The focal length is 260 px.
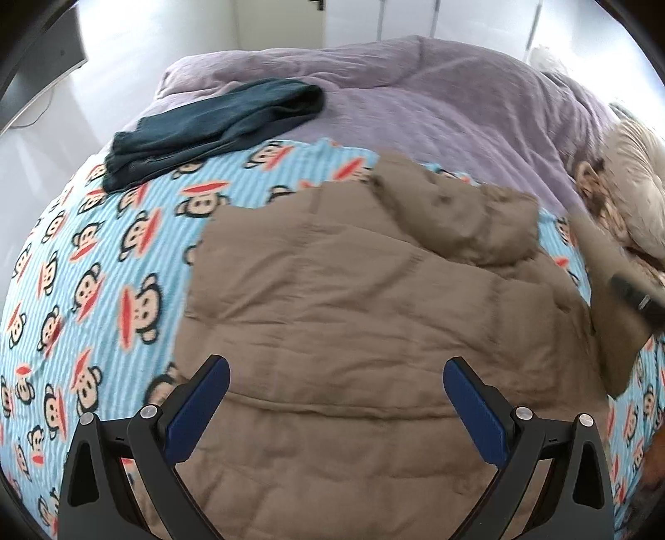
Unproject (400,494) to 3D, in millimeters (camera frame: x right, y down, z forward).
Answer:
(50, 159, 138)

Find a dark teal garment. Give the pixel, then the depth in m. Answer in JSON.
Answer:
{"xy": [207, 124], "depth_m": 0.355}

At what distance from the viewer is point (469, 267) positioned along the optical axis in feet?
0.78

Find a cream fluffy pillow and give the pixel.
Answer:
(636,178)

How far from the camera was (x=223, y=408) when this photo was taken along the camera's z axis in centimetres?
16.9

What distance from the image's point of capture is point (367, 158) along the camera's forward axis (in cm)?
35.4

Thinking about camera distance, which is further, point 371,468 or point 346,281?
point 346,281

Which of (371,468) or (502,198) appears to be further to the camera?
(502,198)

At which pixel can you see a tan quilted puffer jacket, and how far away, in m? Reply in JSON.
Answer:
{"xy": [353, 290], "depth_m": 0.205}

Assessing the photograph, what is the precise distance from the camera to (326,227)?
23.2 cm

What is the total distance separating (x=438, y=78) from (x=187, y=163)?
68.3cm

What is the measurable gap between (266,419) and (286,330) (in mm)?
72

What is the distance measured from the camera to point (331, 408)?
171 mm

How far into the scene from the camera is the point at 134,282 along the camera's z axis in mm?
234

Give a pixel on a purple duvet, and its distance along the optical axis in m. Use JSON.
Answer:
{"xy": [437, 108], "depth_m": 0.493}

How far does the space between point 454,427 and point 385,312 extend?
0.12 meters

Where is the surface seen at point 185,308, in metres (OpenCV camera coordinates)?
(-0.127, 0.022, 0.193)

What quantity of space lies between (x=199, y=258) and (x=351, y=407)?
0.605ft

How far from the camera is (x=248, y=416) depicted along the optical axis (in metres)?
0.17

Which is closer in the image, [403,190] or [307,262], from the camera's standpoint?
[307,262]

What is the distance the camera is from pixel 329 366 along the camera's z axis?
181 mm
